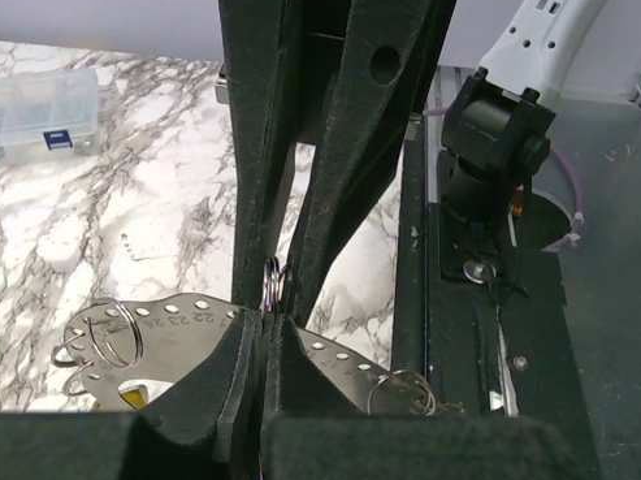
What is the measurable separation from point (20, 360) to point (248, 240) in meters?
0.35

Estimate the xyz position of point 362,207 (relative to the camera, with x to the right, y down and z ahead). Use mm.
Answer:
(14, -11, 177)

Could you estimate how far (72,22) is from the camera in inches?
30.75

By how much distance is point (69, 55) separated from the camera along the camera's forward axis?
760mm

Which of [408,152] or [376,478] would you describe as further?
[408,152]

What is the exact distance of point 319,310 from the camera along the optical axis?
0.46m

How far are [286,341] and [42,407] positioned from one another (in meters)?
0.35

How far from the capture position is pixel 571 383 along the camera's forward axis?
420 mm

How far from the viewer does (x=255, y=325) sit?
0.13 m

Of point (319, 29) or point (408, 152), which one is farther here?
point (408, 152)

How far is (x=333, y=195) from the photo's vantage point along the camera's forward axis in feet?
0.47

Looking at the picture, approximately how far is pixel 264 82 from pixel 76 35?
2.642 ft

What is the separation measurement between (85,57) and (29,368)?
1.757 feet

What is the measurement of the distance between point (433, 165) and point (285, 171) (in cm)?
47.2

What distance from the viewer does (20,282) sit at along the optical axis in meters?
0.46

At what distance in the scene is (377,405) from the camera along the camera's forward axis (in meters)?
0.17

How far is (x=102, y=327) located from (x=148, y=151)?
0.49m

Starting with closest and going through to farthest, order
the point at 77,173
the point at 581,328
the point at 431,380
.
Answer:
the point at 431,380
the point at 581,328
the point at 77,173

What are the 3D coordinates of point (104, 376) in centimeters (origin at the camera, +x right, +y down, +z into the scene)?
(-7.2, 4.6, 16.4)

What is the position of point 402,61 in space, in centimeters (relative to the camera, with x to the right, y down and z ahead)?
(2.1, -4.5, 13.4)

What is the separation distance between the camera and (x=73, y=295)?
1.477ft

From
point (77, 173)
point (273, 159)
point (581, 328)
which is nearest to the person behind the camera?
point (273, 159)

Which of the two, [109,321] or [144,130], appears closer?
[109,321]
